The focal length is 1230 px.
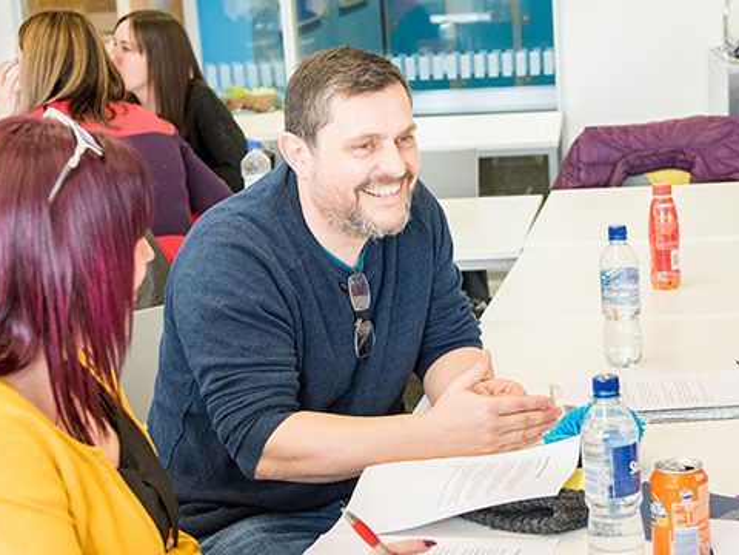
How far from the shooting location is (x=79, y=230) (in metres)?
1.34

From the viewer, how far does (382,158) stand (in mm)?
1963

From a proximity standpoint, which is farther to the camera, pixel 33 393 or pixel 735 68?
pixel 735 68

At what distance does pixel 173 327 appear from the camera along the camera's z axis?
1923mm

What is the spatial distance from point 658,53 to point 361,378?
474 centimetres

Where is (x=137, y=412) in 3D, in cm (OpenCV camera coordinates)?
(-42, 25, 231)

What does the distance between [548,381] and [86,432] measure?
952mm

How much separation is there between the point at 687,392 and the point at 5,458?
1148mm

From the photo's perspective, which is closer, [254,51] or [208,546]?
[208,546]

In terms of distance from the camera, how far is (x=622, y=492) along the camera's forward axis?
1.39 m

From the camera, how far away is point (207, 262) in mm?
1871

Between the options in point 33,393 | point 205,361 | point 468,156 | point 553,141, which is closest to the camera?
point 33,393

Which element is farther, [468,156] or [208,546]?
[468,156]

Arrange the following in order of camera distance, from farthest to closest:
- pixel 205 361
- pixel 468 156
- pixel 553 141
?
pixel 553 141 → pixel 468 156 → pixel 205 361

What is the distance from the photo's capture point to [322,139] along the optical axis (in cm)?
196

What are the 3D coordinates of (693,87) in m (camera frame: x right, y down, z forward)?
(1.69, -1.00, 6.31)

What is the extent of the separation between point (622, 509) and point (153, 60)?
3226 mm

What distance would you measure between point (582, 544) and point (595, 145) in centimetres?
359

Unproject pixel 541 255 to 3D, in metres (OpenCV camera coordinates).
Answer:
(0.46, -0.06, 3.30)

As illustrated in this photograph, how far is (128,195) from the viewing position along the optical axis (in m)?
1.39

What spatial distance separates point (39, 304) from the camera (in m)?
1.33

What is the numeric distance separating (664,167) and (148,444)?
11.8ft

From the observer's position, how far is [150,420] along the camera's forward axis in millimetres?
2065
